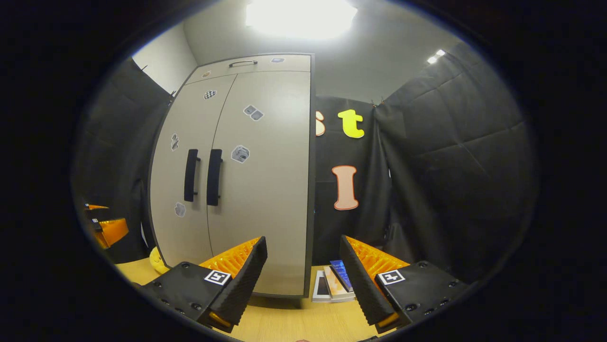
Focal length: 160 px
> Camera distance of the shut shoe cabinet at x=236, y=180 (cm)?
~33.4 cm
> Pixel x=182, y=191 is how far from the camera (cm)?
~32.3 cm
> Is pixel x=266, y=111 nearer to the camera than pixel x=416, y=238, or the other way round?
pixel x=266, y=111
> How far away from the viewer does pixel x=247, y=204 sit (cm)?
~33.1 cm
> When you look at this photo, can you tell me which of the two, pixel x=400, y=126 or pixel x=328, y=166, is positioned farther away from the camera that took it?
pixel x=328, y=166
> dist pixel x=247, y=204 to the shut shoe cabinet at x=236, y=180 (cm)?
~6.8 cm
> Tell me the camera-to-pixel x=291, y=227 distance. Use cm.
~33.5 cm
